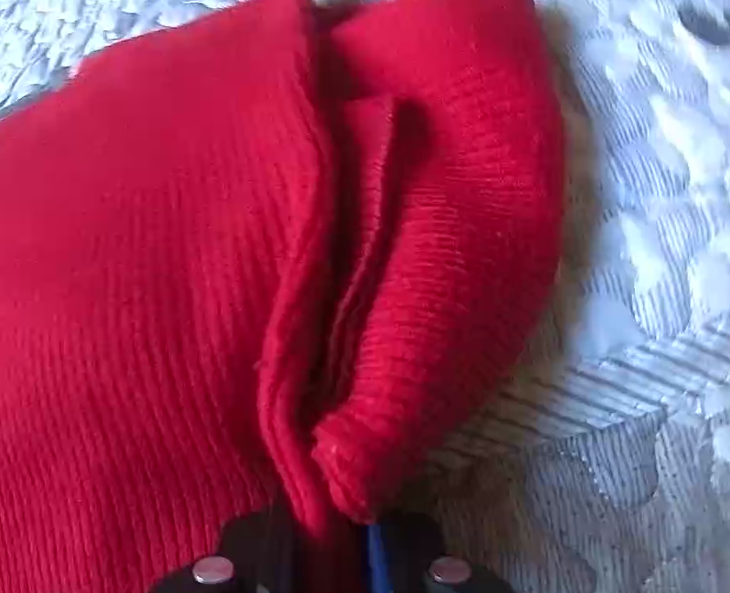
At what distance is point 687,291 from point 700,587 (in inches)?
2.91

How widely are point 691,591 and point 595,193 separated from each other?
0.341 feet

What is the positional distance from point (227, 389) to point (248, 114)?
76 mm

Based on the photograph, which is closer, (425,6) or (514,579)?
(514,579)

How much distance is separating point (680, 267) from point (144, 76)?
0.611 feet

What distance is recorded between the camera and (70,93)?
0.181m

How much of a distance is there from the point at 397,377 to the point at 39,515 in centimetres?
10.2

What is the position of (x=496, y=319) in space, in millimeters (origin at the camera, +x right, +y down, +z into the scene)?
(28, 4, 105)

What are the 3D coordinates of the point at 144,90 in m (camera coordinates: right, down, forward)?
(-0.078, -0.077, 0.160)

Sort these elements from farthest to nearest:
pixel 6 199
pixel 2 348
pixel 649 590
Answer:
pixel 6 199, pixel 2 348, pixel 649 590

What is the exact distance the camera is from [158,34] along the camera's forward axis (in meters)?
0.181

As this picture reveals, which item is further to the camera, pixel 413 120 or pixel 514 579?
pixel 413 120

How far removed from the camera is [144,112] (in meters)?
0.152

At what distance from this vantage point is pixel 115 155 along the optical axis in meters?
0.145

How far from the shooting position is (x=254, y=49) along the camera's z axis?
0.150 metres

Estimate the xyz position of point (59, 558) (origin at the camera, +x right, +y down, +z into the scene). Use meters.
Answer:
(-0.079, 0.066, 0.100)

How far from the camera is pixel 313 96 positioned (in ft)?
0.410

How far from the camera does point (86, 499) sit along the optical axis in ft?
0.337

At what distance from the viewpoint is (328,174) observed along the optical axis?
0.114 metres

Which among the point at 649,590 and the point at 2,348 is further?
the point at 2,348

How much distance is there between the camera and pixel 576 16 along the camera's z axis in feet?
0.464

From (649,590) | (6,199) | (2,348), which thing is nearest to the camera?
(649,590)

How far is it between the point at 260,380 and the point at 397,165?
58 mm
